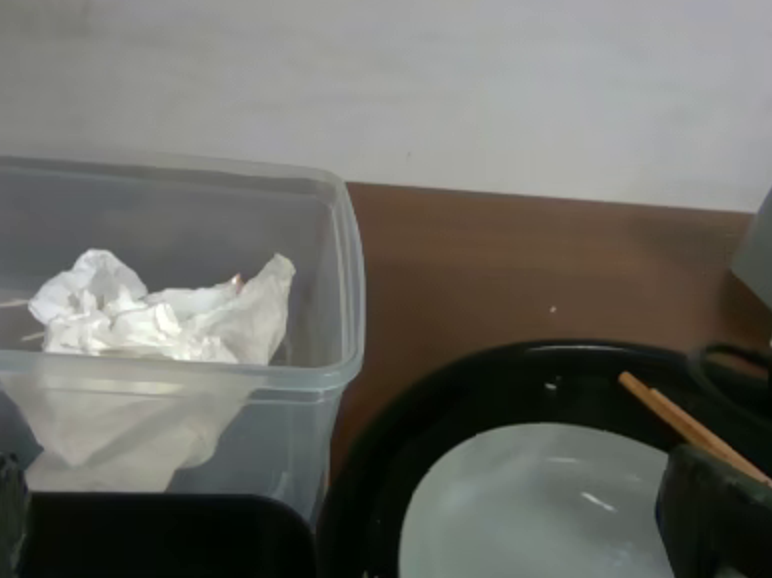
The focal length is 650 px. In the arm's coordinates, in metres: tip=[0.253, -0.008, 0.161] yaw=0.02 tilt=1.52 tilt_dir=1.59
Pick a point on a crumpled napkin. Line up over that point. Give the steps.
Crumpled napkin: pixel (159, 319)
Spot straight below the gripper: below the picture
Error right in the picture ≈ -0.081 m
Error up in the picture ≈ 0.204 m
Picture right, in the arm's axes = (cos(yaw), sin(yaw)) = (cos(0.02), sin(0.02)) = (1.000, 0.020)
Picture up, in the arm's axes = (-sin(yaw), cos(yaw)) = (-0.020, 1.000)
Move = error right × picture right + error up × picture up = -0.081 × (1.000, 0.020) + 0.204 × (-0.020, 1.000) = (-0.085, 0.202) m
Goal = tip + move = (0.253, -0.008) + (-0.085, 0.202) = (0.168, 0.194) m
Length of the move = √((-0.085)² + 0.202²) = 0.219 m
Already lined up (within 0.02 m)? 0.219 ≥ 0.02, so no
